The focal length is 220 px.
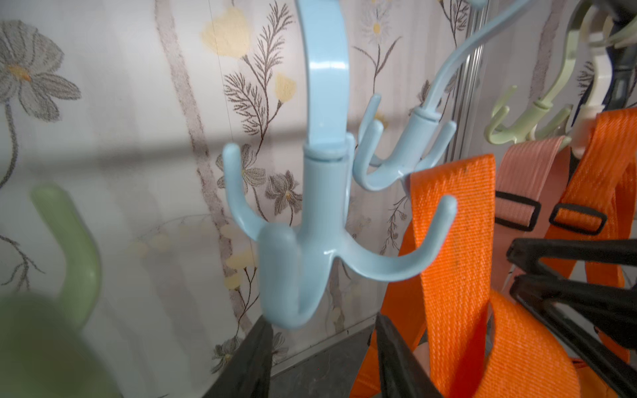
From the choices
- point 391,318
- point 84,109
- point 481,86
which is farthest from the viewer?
point 481,86

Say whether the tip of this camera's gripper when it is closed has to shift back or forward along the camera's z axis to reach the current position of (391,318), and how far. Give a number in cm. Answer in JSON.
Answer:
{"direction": "forward", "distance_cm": 11.5}

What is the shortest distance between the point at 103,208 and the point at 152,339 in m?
0.28

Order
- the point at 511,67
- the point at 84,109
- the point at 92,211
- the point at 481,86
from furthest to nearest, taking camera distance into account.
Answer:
the point at 481,86 → the point at 511,67 → the point at 92,211 → the point at 84,109

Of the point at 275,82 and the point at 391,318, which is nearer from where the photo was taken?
the point at 391,318

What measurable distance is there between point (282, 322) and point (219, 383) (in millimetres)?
32

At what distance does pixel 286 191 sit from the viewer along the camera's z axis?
0.51m

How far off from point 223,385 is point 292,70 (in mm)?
466

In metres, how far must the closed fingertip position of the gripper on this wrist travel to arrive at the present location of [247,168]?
0.40

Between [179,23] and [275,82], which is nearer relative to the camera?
[179,23]

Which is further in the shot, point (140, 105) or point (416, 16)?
point (416, 16)

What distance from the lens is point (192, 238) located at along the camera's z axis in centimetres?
44.2

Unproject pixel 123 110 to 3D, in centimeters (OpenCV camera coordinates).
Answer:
(-30.4, -12.3, 33.5)

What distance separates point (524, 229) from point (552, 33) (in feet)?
1.56

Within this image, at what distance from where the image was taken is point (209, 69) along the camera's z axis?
0.37 m

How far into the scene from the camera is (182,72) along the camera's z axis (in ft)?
1.16

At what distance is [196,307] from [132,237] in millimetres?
196

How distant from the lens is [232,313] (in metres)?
0.54

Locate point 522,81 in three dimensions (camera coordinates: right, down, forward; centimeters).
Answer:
(43.5, -23.7, 48.7)

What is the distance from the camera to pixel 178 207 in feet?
1.36

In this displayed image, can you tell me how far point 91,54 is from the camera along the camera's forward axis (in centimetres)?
30.2

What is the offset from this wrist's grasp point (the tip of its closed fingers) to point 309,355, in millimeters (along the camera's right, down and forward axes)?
(-40, 352, 508)

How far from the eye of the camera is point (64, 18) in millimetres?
281

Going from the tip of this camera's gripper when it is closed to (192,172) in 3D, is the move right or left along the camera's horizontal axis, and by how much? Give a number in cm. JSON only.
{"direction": "left", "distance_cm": 24.0}

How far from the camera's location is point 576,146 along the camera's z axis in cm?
19.4

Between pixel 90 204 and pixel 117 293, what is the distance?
165 mm

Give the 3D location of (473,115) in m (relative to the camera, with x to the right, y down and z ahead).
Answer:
(0.394, -0.200, 0.585)
